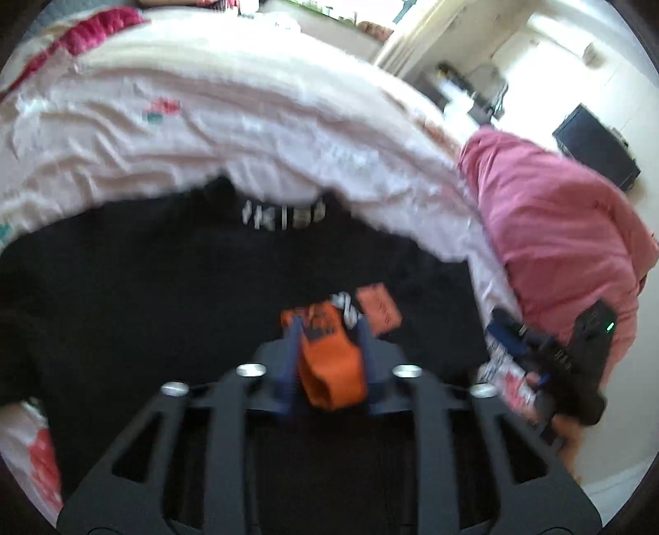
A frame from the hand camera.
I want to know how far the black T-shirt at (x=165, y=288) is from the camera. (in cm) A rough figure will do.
Roughly 16cm from the viewpoint.
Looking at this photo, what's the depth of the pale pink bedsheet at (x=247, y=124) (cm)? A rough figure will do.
It's about 33cm away.
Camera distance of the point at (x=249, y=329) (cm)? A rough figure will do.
Around 18cm.
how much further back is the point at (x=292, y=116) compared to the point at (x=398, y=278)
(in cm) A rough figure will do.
My estimate is 11cm.
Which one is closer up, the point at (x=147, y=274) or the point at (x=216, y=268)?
The point at (x=147, y=274) is closer to the camera.
